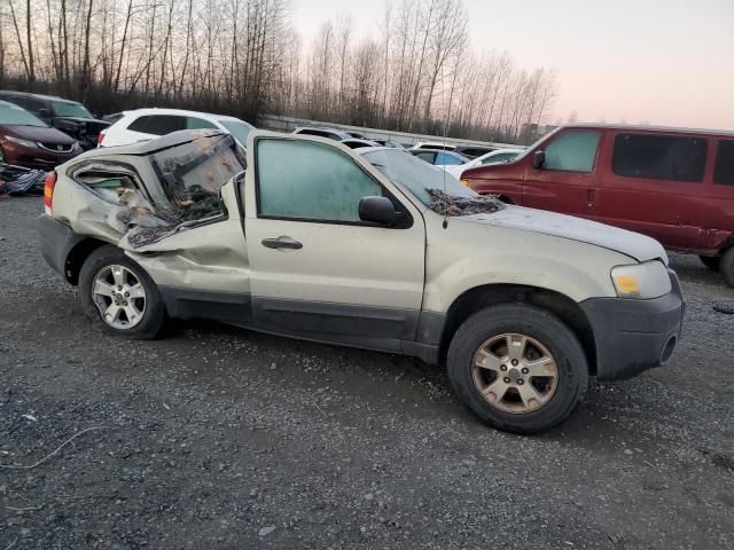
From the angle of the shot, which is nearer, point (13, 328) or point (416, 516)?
point (416, 516)

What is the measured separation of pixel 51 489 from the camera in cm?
268

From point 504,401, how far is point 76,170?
372 cm

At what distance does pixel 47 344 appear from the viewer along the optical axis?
4352 millimetres

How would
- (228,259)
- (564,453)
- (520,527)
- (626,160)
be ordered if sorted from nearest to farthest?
(520,527)
(564,453)
(228,259)
(626,160)

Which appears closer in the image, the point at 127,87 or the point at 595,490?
the point at 595,490

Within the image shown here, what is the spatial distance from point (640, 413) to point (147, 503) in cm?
301

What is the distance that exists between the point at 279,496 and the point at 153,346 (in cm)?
211

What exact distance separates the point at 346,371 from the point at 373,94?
42.5 m

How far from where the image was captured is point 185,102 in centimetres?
3544

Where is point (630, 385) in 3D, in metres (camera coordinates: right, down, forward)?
(1.90, 0.80, 4.24)

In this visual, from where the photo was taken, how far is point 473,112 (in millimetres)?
45906

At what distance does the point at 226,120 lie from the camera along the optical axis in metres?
12.0

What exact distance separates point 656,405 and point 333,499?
2.43 metres

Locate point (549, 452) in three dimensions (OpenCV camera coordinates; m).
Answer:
(1.02, 0.99, 3.27)

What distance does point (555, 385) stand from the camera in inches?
130

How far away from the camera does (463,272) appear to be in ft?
11.3

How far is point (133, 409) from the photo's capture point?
11.4 feet

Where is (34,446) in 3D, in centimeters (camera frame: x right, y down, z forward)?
(-170, 88, 301)

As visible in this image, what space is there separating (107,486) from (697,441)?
128 inches

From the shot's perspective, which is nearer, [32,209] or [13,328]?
[13,328]

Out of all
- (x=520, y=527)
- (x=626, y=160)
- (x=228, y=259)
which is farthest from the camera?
(x=626, y=160)

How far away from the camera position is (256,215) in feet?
12.7
